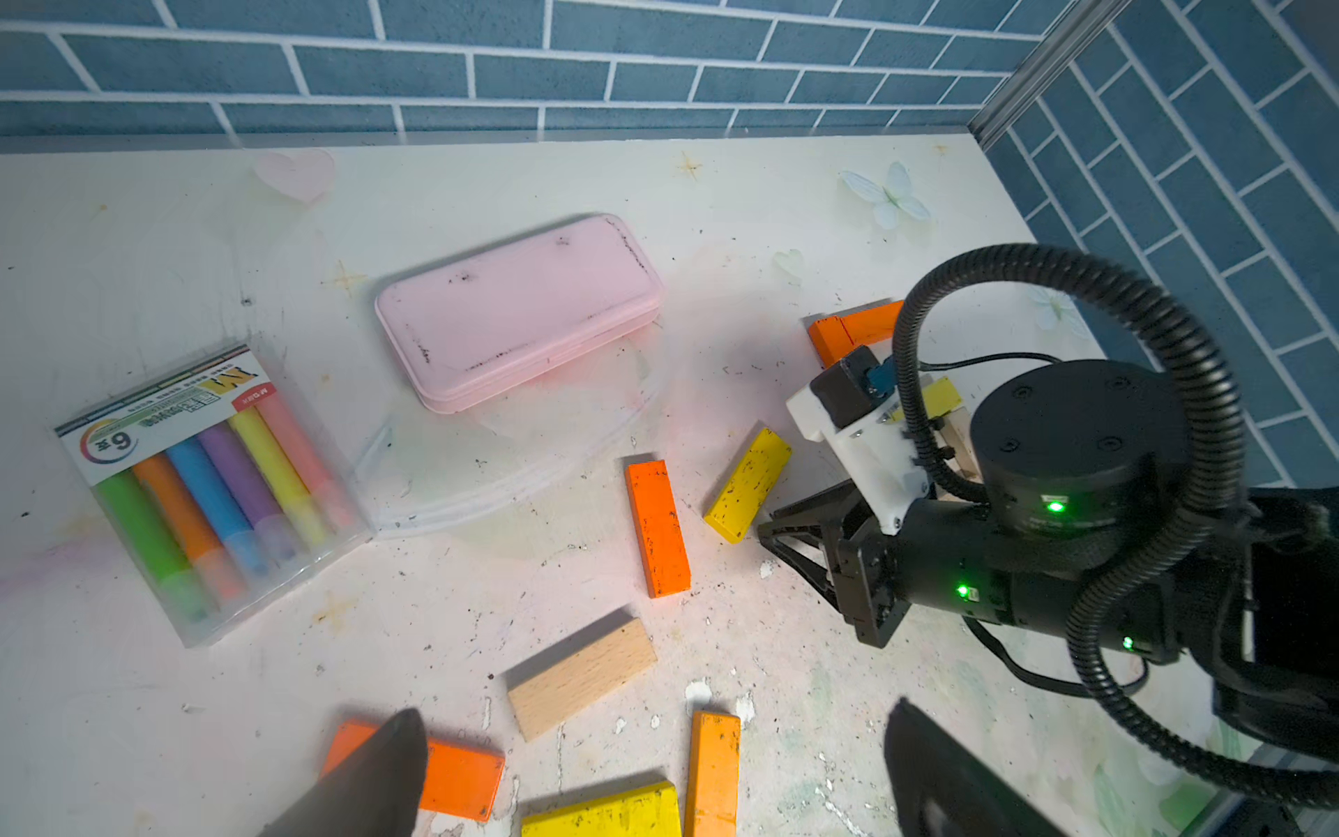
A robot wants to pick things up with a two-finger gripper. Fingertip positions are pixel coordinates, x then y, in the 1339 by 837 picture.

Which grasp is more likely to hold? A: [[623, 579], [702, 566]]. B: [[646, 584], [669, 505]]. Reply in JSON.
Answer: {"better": "A", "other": "too_narrow"}

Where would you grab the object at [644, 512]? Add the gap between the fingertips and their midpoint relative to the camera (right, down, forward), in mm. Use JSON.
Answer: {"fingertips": [[621, 535], [687, 521]], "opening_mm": 50, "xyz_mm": [0, 55, 336]}

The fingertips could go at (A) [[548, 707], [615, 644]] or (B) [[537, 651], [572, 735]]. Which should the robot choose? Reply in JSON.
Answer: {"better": "B", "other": "too_narrow"}

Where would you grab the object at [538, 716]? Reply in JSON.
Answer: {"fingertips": [[566, 633], [600, 717]]}

